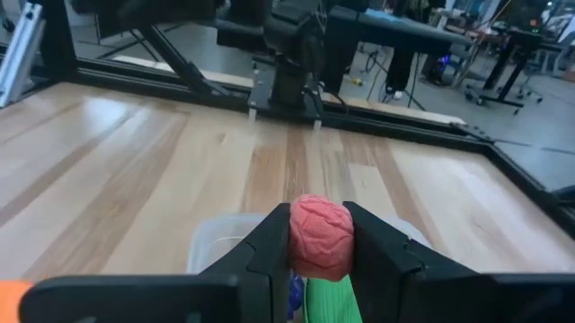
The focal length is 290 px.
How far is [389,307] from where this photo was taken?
0.066 metres

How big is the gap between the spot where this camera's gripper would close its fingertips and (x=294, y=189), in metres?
0.229

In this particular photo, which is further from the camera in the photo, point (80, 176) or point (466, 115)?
point (466, 115)

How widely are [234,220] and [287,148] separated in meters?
0.218

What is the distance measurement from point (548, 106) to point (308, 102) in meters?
5.783

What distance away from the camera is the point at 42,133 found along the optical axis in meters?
0.340

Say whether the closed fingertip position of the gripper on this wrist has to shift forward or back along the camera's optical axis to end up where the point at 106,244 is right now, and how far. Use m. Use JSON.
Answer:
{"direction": "forward", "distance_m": 0.122}

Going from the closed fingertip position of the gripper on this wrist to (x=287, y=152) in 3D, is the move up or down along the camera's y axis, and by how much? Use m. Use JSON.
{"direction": "up", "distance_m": 0.032}

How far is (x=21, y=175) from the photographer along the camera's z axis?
0.278 m

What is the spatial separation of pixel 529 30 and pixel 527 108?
4.317 feet

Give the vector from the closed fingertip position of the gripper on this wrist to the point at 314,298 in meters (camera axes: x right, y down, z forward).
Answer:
(0.005, 0.067, 0.075)

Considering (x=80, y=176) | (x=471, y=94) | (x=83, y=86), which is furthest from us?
(x=471, y=94)

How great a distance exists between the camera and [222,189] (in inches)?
12.39

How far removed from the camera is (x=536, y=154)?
9.891 feet

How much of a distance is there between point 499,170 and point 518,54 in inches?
166.67

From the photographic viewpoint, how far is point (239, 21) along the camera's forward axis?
0.268 metres

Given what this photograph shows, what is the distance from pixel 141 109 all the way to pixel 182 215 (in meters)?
0.237

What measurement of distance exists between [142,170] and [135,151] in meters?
0.040

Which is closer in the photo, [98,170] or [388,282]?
[388,282]

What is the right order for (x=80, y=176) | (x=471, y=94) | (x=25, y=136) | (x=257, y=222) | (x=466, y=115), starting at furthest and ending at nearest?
(x=471, y=94), (x=466, y=115), (x=25, y=136), (x=80, y=176), (x=257, y=222)

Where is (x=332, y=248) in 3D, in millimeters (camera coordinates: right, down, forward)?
(13, 25, 85)

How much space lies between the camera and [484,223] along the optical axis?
350 mm

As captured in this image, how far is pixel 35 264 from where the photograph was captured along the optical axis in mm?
208

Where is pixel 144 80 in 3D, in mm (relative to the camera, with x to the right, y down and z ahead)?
(-242, -138, 484)

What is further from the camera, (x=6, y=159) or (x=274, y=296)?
(x=6, y=159)

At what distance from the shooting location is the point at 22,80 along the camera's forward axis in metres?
0.391

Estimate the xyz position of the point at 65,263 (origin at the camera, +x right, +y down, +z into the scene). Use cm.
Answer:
(-16.5, 7.4, 21.2)
